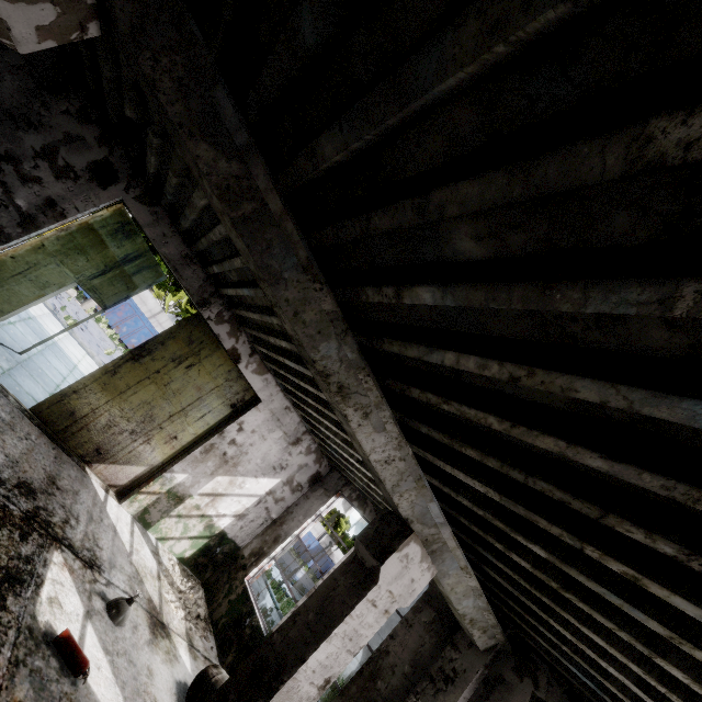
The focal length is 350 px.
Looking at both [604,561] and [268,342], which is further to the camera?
[268,342]

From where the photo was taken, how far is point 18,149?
251 inches

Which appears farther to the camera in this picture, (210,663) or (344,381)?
(210,663)

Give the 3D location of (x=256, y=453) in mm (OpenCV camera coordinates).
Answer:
(-2579, 2787, 9539)

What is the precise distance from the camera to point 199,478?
8867mm

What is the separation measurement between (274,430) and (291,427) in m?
0.48

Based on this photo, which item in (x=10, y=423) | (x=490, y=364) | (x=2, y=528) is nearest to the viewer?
(x=490, y=364)

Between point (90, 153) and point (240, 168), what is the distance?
6.59m

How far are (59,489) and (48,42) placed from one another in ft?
22.7

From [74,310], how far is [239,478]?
15343 mm

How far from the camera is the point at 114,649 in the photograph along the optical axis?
4965 millimetres

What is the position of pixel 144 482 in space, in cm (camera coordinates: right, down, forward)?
(-498, 316, 846)

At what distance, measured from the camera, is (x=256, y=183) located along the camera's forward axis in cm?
264

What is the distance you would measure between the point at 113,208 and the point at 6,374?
4298 mm

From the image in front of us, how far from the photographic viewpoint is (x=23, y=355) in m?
9.06

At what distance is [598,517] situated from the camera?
7.34 ft

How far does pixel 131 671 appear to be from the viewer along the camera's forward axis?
4.96m

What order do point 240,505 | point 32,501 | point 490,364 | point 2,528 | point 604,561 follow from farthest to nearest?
point 240,505 > point 32,501 > point 2,528 > point 604,561 > point 490,364

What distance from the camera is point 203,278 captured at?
823 cm

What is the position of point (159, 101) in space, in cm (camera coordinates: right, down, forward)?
(-130, -170, 239)

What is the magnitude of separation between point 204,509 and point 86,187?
7.76 m

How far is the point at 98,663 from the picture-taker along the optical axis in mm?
4559
